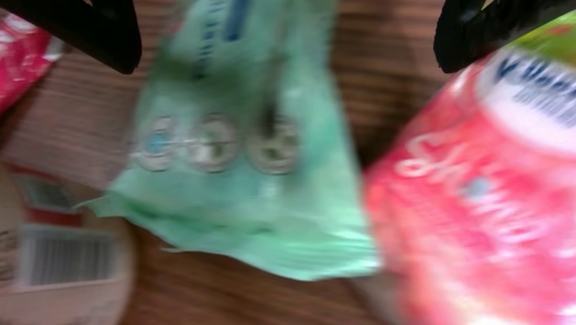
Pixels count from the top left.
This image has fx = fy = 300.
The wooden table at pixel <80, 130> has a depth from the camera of 5.2 inches.
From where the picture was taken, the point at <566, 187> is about 2.4 inches away.
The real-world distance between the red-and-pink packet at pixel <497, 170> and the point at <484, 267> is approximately 0.8 inches.
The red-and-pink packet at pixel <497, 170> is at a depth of 2.6 inches.
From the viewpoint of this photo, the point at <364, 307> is 3.6 inches away.
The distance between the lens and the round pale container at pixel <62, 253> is 3.0 inches.
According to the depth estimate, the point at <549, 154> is 2.5 inches from the camera.
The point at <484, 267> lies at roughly 2.4 inches from the camera.
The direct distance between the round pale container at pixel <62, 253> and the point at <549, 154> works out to 4.7 inches.
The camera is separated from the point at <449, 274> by 2.5 inches.
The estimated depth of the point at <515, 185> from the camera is 2.5 inches.
